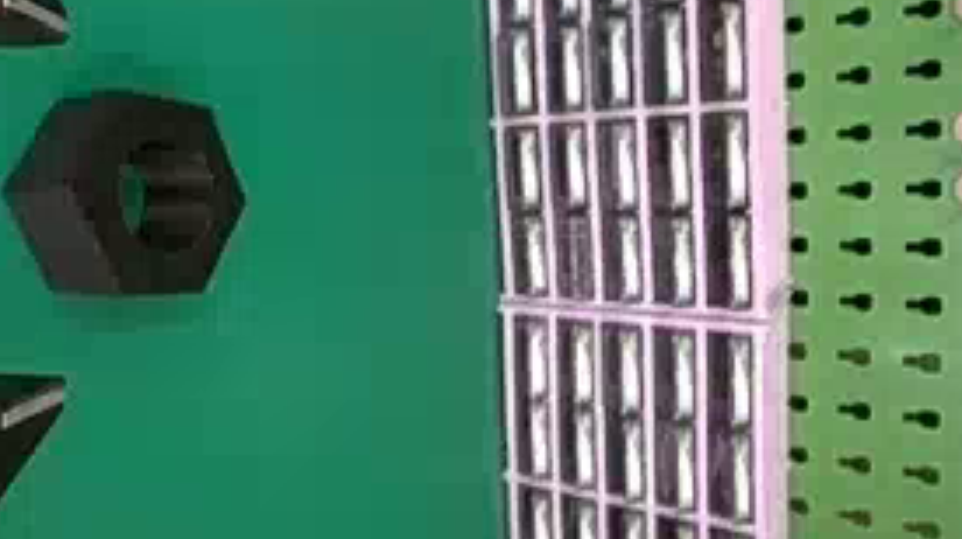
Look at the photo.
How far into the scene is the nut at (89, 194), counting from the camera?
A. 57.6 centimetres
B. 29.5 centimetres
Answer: B.
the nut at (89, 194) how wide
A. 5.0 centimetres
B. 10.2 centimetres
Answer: B.
